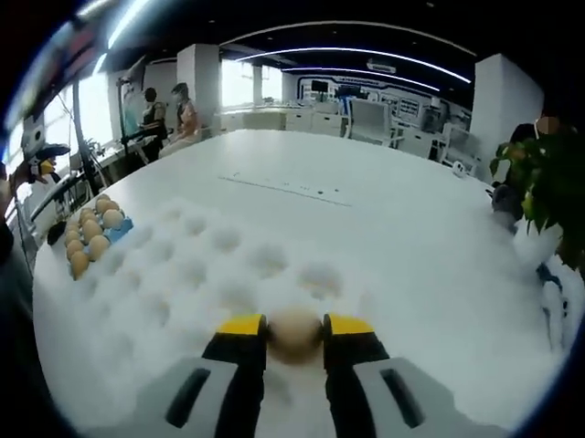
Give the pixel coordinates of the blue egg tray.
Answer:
[122, 231]

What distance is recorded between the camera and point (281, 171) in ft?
1.39

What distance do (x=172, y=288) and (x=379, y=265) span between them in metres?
0.21

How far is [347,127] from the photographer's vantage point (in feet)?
5.67

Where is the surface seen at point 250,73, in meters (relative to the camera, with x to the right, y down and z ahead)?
(-1.404, -4.852, 4.610)

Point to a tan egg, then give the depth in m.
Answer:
(293, 329), 0.096 m

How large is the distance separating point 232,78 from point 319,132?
13.373 feet

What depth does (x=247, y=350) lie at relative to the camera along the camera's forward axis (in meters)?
0.07

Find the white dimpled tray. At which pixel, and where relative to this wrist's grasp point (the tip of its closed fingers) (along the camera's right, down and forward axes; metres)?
[196,265], offset (-0.104, -0.017, 0.036)

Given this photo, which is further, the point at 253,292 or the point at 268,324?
the point at 253,292

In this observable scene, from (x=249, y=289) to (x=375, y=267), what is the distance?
13.8cm

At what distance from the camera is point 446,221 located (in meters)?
0.28

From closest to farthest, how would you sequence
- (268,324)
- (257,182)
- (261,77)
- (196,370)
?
(196,370)
(268,324)
(257,182)
(261,77)

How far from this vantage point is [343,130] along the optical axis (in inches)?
86.37

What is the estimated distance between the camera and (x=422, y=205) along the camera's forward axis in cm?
31.9

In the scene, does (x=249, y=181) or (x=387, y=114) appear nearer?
(x=249, y=181)

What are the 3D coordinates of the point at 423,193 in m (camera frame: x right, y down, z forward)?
(0.291, -0.071, 0.361)

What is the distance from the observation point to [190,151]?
0.63 m

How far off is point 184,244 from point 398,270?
0.792ft

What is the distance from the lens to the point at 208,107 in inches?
132.84
